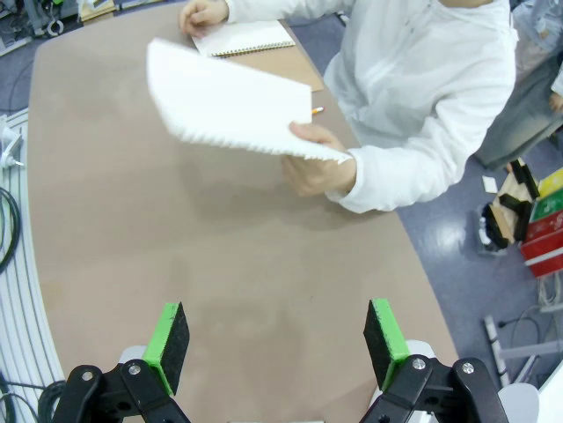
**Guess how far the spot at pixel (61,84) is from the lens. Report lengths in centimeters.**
Approximately 49.1 centimeters

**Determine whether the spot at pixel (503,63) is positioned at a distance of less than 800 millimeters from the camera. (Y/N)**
Y

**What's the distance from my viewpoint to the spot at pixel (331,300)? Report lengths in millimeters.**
Approximately 464 millimeters

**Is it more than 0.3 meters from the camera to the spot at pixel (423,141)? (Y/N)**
Y

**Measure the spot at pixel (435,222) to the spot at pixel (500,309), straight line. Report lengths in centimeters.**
Approximately 71.1 centimeters

